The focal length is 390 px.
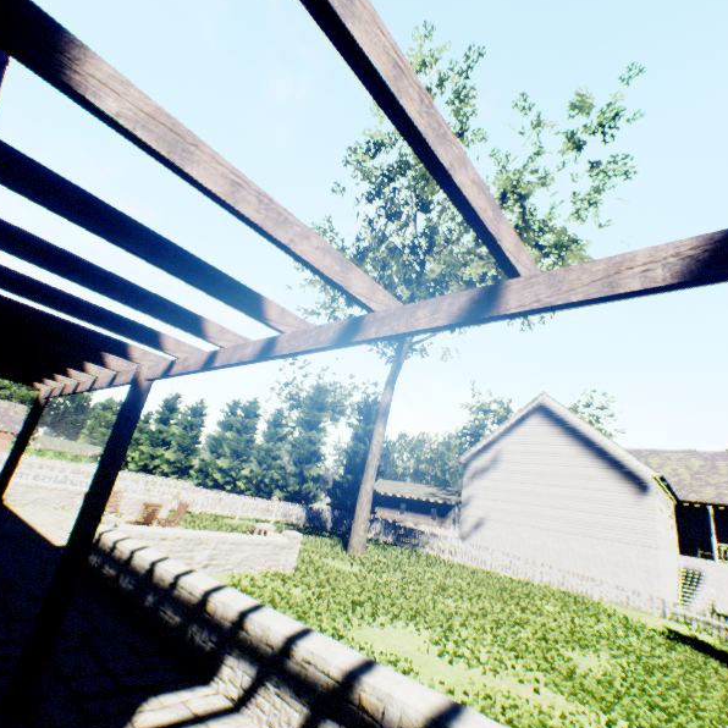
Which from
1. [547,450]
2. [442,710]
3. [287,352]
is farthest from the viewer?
[547,450]

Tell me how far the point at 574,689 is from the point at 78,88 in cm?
983

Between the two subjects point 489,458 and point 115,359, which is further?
point 489,458

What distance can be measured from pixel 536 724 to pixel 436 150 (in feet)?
24.7

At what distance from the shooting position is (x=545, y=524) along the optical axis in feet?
70.2

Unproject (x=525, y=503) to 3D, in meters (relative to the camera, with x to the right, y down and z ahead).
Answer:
(9.40, 8.08, 22.43)

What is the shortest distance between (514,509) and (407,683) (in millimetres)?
22301

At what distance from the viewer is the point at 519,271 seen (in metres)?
1.61

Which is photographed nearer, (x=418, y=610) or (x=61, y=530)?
(x=418, y=610)

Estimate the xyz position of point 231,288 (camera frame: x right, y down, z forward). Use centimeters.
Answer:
(-80, -46, 240)

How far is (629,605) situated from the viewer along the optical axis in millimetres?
17499

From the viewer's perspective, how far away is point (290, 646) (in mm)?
3694

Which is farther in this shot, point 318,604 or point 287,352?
point 318,604

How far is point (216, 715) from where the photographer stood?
12.1 ft

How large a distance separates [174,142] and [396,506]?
189ft

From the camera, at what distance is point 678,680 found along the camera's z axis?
8620mm

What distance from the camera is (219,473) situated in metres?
44.1

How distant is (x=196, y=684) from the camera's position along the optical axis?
165 inches

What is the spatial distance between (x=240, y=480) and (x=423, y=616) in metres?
39.9

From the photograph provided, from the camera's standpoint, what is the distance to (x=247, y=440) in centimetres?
4613

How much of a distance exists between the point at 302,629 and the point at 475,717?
70.9 inches

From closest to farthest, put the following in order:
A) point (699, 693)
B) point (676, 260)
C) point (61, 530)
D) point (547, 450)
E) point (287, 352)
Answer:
1. point (676, 260)
2. point (287, 352)
3. point (699, 693)
4. point (61, 530)
5. point (547, 450)

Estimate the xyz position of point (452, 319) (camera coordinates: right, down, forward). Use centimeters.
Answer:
(41, -21, 178)
